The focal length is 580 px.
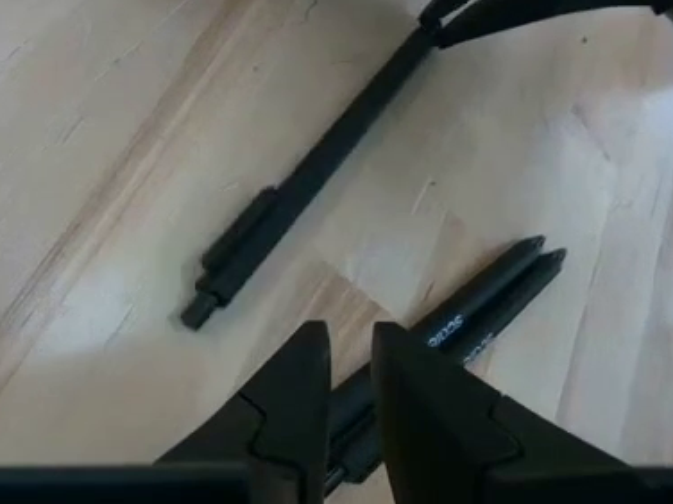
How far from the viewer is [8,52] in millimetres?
127

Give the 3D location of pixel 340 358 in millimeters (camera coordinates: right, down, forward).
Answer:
(1, 32, 173)

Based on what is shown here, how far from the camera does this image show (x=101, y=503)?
0.034m

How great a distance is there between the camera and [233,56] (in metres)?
0.165

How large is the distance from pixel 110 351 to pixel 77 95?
2.44 inches

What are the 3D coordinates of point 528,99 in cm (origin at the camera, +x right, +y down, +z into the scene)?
(8.1, -6.5, 25.2)

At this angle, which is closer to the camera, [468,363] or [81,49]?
[81,49]

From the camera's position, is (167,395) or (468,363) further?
(468,363)

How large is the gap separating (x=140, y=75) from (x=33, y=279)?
59 mm

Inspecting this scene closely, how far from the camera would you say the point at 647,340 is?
284mm

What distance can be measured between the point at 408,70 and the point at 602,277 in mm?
136

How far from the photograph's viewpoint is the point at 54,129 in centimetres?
13.1

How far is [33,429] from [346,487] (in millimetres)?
88

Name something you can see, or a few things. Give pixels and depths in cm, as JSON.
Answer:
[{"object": "paired black markers", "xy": [466, 320], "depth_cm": 19.7}]

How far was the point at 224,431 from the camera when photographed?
0.210ft

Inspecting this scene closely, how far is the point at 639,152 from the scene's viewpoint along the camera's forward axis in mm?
305

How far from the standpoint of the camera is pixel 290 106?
0.572 feet

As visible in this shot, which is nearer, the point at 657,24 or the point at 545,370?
the point at 545,370
